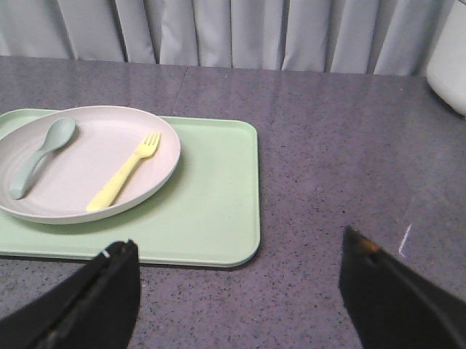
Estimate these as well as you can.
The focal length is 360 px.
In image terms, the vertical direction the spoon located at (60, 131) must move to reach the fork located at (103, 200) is down.
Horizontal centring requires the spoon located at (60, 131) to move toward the right.
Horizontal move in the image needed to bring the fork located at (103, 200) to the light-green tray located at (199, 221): right.
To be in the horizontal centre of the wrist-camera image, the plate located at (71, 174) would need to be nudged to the right.
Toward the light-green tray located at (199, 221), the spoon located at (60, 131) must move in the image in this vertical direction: down.
